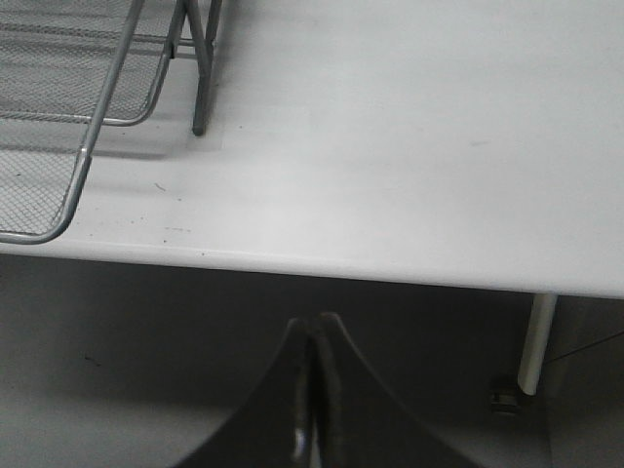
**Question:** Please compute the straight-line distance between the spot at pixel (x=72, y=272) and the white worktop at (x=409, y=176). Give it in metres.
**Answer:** around 0.911 m

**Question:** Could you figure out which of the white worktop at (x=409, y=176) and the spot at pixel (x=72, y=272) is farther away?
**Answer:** the spot at pixel (x=72, y=272)

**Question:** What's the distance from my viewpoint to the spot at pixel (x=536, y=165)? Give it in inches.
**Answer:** around 16.0 in

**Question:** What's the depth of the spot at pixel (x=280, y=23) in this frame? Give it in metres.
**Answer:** around 0.477 m

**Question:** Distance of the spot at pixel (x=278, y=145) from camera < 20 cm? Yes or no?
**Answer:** no

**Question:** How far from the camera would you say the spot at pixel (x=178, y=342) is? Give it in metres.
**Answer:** around 1.064 m

